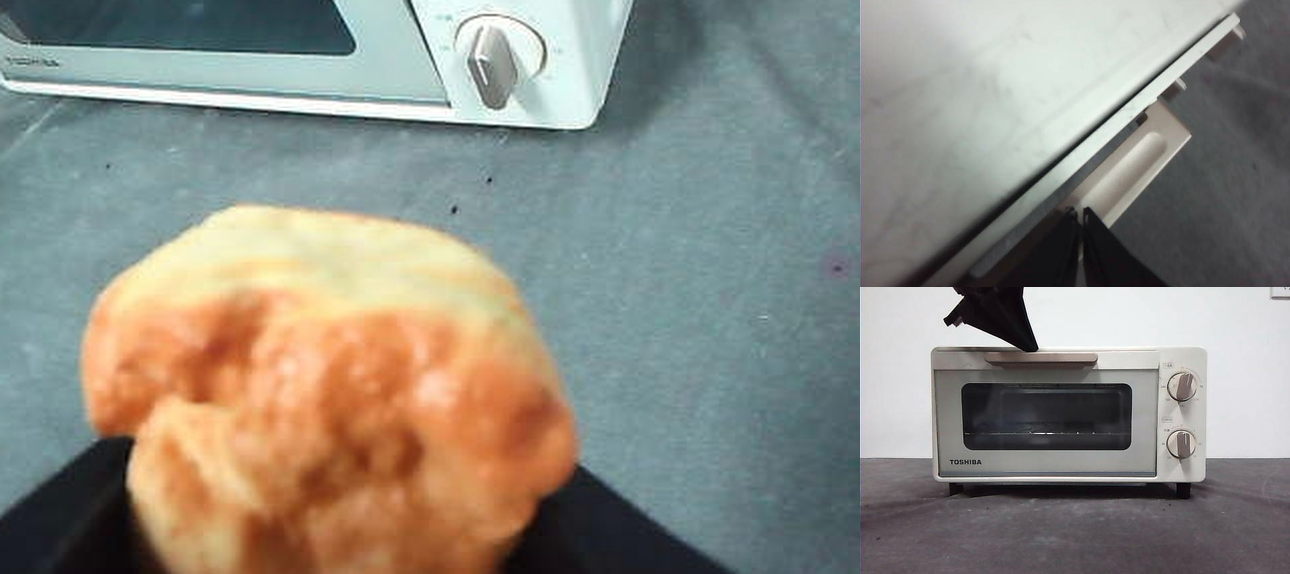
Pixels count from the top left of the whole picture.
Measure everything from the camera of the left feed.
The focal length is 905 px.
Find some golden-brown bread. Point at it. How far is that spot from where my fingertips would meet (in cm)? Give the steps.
Where the fingertips would meet: at (323, 428), depth ≈ 12.3 cm
Golden-brown bread: at (321, 337), depth ≈ 8.3 cm
Ahead = object depth - fingertip depth = 8.3 - 12.3 = -4.0 cm
Right of the fingertips ≈ -0.1 cm
Down from the fingertips ≈ -1.8 cm
Total distance = √(ahead² + right² + down²) = √((-4.0)² + (-0.1)² + (-1.8)²) = 4.4 cm
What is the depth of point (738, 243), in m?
0.367
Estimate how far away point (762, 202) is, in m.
0.373
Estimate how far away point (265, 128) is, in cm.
50.1
